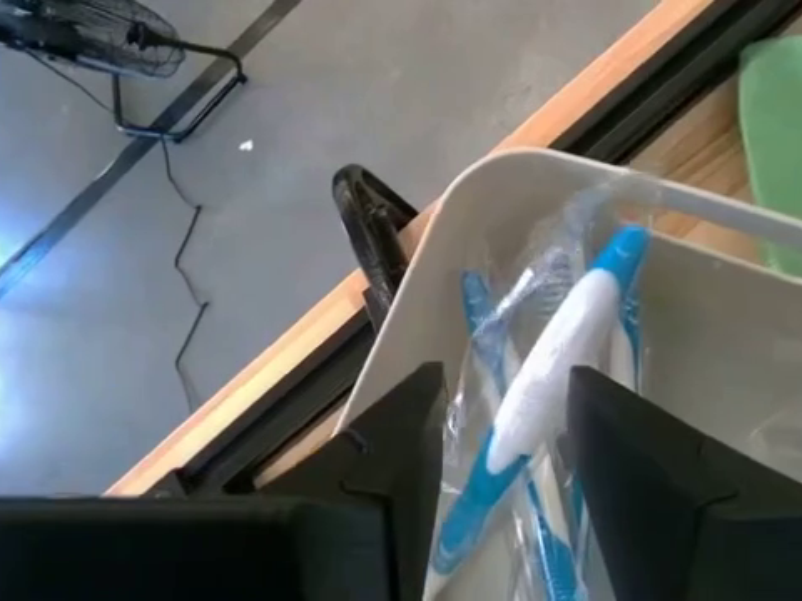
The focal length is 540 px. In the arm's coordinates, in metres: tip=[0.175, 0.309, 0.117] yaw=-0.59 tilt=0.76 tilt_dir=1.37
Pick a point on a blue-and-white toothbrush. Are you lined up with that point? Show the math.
Blue-and-white toothbrush: at (543, 371)
Going straight down, the gripper lands at: (535, 414)
Gap right in the image ≈ 0.003 m
Gap up in the image ≈ 0.009 m
Image right, in the arm's axes = (cos(yaw), sin(yaw)) = (cos(-0.59), sin(-0.59)) = (0.831, -0.556)
Image up, in the arm's axes = (-sin(yaw), cos(yaw)) = (0.556, 0.831)
Move = gap right * image right + gap up * image up = 0.003 * (0.831, -0.556) + 0.009 * (0.556, 0.831) = (0.007, 0.006) m
Target = tip + move = (0.175, 0.309) + (0.007, 0.006) = (0.182, 0.315) m
Length of the move = sqrt(0.007^2 + 0.006^2) = 0.009 m
Lined up (within 0.02 m)? 0.009 < 0.02, so yes
